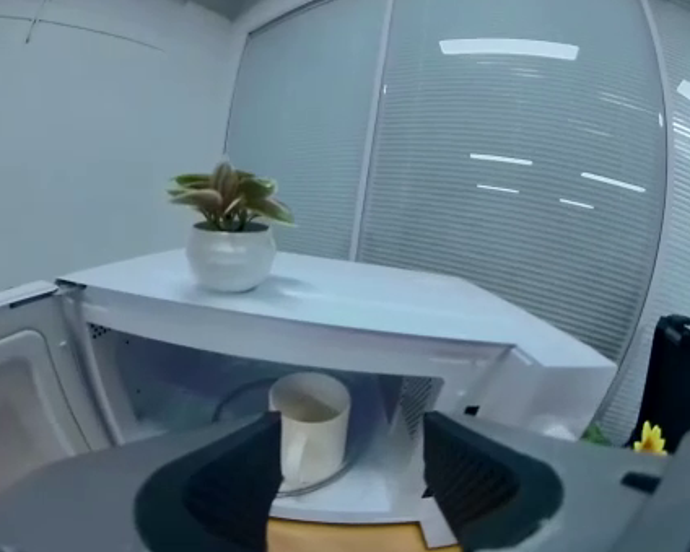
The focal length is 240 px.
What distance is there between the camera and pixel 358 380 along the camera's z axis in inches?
14.89

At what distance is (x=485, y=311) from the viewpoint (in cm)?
21.2

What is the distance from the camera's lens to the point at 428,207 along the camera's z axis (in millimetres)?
865

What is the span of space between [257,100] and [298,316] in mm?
1754

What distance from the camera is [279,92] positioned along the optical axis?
1256mm

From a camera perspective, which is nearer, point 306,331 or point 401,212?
point 306,331

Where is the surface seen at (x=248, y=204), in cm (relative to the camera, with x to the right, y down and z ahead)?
(-5.7, -4.3, 14.0)

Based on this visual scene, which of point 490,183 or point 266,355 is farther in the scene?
point 490,183

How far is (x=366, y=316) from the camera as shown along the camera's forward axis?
15.8cm

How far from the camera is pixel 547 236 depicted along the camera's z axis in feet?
2.142

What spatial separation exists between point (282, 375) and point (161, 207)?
1628 mm

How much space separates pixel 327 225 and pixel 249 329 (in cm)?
102.2

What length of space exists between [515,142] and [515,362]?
2.872 feet

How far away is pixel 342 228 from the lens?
1084 mm

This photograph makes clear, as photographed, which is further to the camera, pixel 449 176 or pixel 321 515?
pixel 449 176

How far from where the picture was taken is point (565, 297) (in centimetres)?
63.1

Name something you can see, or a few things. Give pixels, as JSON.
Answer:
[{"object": "blinds", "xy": [510, 49]}]

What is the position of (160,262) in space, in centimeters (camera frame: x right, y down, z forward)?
(-18.5, -1.5, 21.6)
